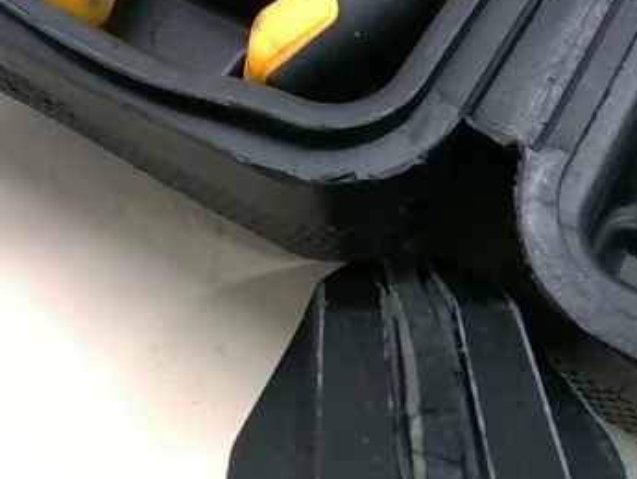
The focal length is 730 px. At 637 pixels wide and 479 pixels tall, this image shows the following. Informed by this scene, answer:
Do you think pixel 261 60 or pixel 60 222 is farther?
pixel 60 222

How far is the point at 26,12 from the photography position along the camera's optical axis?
7.6 centimetres

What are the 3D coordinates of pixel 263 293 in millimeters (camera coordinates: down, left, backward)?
(7, 7, -99)

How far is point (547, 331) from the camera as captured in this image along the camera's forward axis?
67 mm

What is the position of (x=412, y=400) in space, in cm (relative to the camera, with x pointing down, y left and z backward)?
(1.4, -0.8, -6.1)

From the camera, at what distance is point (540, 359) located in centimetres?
6.7

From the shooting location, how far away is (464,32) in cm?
7.5

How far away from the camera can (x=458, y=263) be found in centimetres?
7.7

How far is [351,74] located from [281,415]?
40 mm

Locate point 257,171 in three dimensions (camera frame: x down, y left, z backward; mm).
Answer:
(-7, 6, -70)

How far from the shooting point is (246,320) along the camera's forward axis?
3.86 inches

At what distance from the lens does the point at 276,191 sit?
72 millimetres

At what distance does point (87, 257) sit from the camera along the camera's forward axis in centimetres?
10.4

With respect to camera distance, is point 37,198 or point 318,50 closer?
point 318,50

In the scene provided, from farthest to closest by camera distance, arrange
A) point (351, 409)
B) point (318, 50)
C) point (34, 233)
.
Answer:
point (34, 233)
point (318, 50)
point (351, 409)

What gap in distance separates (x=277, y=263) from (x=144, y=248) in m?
0.02

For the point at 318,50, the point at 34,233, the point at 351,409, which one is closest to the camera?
the point at 351,409

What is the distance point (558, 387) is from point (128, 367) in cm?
5.8

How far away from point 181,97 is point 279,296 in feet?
0.12

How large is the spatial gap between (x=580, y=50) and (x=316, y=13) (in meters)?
0.03

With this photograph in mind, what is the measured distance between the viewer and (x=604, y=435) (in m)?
0.06
